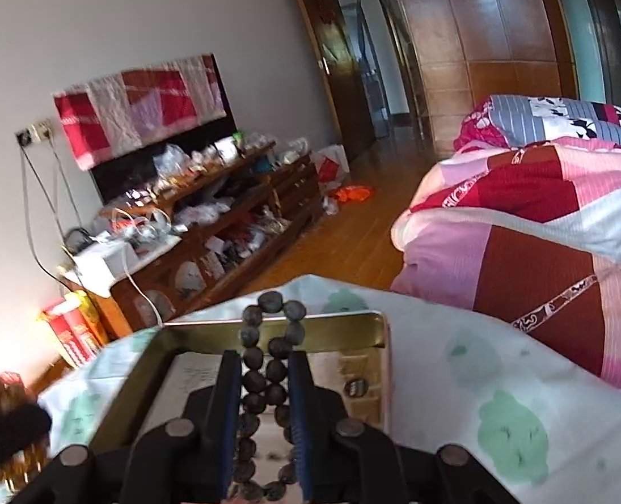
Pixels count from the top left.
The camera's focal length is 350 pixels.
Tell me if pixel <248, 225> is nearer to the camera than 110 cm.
No
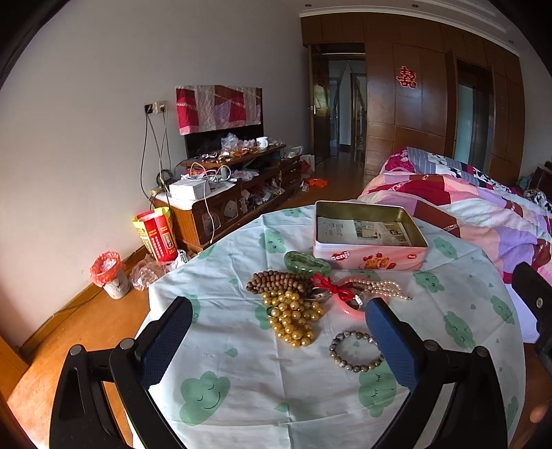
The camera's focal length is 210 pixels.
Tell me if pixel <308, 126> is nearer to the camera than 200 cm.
No
